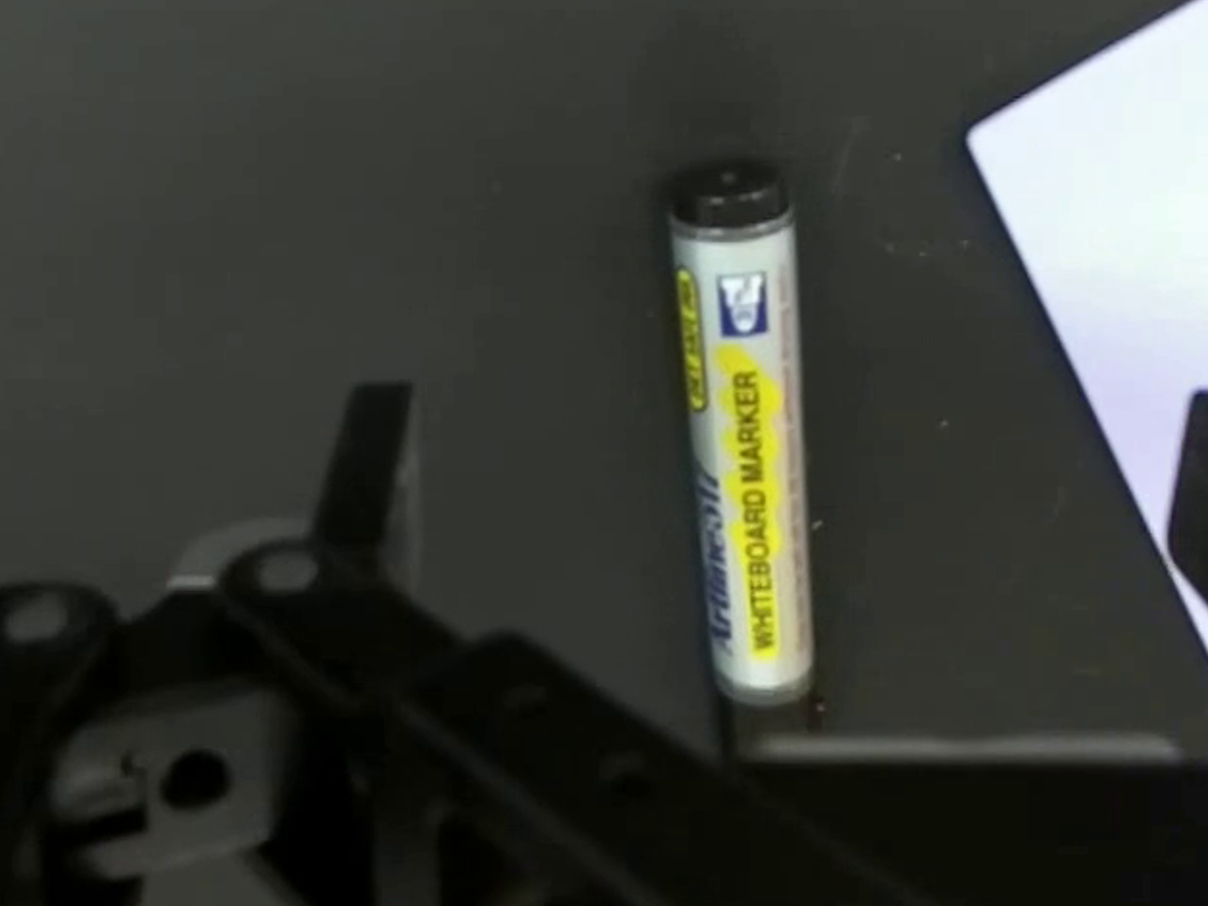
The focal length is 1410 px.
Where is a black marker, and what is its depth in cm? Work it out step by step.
Pixel: (745, 445)
Opposite edges: (691, 442), (802, 432)
Size in pixels = √((802 − 691)² + (442 − 432)²) = 111 px
Actual size ≈ 1.8 cm
Depth = focal length × actual size ÷ size in pixels = 1410 × 1.8 ÷ 111 = 22.9 cm
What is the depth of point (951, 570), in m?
0.256
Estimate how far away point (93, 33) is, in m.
0.212
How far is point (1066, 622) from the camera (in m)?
0.261
